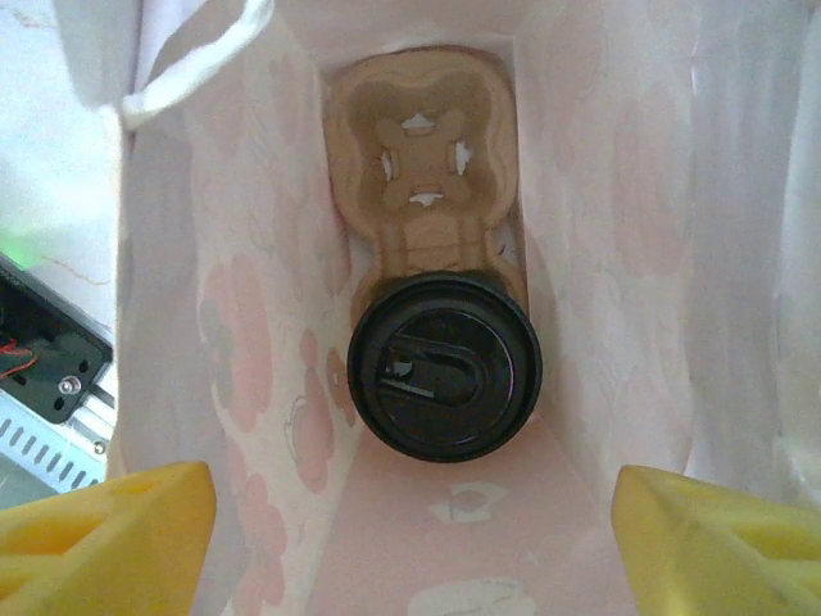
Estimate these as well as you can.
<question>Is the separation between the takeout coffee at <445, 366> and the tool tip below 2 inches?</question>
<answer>Nope.</answer>
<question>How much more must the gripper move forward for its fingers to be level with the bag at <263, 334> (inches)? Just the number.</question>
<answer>3.0</answer>
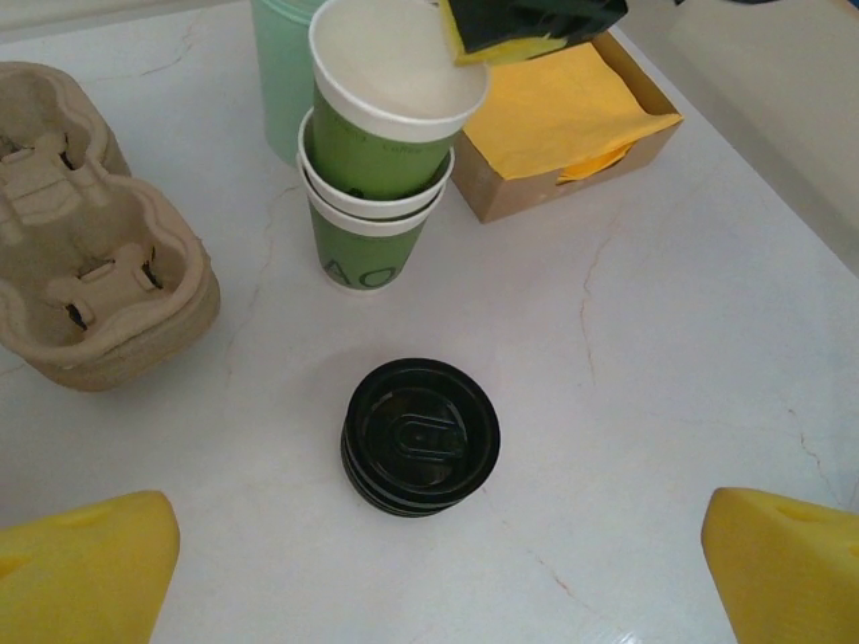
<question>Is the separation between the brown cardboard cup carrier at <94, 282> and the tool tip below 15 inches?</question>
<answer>Yep.</answer>
